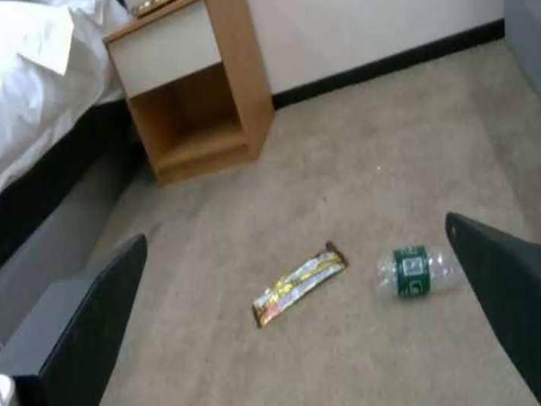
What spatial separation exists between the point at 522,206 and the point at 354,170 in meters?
0.397

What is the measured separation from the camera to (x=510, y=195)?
743 mm

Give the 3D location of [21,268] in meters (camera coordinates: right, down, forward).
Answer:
(-0.623, 0.124, 0.934)

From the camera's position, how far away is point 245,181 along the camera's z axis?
1.182 metres

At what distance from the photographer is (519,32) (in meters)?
0.998

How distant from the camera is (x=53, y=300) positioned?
0.092 meters

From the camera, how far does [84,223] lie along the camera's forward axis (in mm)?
1201

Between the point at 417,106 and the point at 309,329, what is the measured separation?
2.245ft

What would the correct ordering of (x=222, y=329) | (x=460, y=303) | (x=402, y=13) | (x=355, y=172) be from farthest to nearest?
(x=402, y=13)
(x=355, y=172)
(x=222, y=329)
(x=460, y=303)

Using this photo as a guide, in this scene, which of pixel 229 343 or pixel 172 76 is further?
pixel 172 76

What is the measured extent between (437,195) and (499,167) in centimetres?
14.1

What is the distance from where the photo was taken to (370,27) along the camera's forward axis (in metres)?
1.310

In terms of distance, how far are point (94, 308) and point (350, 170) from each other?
96.5 cm

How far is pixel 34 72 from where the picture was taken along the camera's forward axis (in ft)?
3.162

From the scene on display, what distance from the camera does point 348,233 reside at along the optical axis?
0.844m

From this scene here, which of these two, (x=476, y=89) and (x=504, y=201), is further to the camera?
(x=476, y=89)

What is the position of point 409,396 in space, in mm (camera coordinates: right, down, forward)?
(200, 209, 548)

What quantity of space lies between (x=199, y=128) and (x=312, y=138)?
0.482 metres

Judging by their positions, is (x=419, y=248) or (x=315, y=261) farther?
(x=315, y=261)

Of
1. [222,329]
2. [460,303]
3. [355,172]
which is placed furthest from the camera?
[355,172]

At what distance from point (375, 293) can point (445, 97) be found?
24.39 inches

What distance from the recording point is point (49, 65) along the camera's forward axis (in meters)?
0.947

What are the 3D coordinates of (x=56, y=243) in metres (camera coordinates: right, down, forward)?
(-0.608, 0.086, 1.059)
